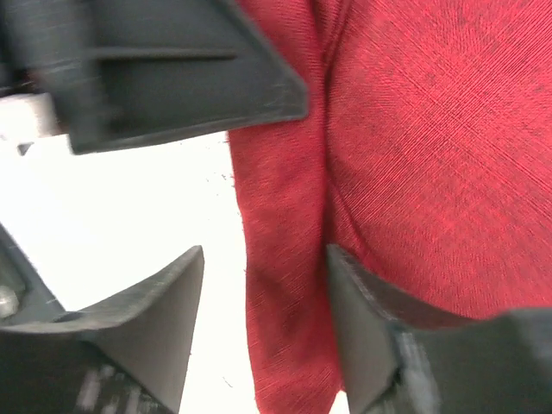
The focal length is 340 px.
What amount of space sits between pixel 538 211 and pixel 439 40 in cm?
7.7

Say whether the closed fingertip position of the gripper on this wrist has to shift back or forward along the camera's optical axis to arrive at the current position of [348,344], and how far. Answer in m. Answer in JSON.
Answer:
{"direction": "back", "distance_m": 0.046}

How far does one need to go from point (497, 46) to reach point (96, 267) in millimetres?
270

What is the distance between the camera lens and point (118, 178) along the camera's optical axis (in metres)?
0.219

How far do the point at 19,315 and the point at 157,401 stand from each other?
11.88 inches

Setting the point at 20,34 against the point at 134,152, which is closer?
the point at 20,34

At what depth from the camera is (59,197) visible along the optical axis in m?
0.249

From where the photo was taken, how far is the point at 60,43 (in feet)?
0.256

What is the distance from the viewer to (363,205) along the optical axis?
6.18 inches

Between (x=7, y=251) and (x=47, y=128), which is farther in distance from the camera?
(x=7, y=251)

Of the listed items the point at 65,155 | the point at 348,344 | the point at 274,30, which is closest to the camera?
the point at 348,344

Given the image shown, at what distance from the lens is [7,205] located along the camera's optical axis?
11.00 inches

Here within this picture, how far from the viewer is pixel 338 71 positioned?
14.7 cm

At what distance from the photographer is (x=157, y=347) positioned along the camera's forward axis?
91 mm

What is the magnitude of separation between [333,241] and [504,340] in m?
0.126

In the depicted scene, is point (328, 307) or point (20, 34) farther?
point (328, 307)

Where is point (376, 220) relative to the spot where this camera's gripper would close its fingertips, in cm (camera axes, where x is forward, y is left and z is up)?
(0.7, -5.1, 1.4)

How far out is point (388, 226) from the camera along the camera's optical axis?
15.4cm

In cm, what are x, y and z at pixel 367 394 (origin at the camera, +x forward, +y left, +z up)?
(8.2, -2.2, -4.6)

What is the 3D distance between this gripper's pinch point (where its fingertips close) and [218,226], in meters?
0.055

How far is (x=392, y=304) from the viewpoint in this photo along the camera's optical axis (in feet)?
0.268

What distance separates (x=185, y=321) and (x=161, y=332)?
23mm

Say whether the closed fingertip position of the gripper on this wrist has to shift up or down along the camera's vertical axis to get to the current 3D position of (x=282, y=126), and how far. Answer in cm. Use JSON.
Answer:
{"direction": "up", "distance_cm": 5.4}

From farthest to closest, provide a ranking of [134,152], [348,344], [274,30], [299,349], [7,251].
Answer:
[7,251]
[134,152]
[299,349]
[274,30]
[348,344]

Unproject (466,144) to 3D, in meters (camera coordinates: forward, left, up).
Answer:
(0.135, -0.076, 0.026)

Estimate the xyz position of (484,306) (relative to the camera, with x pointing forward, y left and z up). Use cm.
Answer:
(14.5, -8.9, -4.2)

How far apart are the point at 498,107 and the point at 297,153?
0.079 meters
